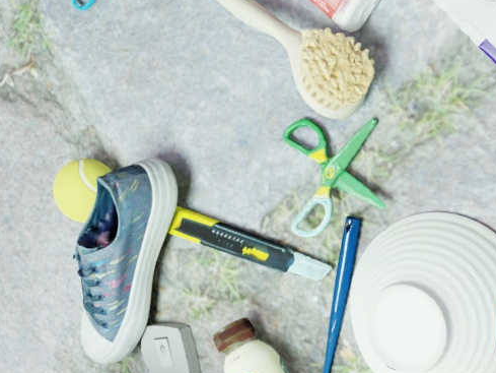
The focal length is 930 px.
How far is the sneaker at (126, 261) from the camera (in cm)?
93.2
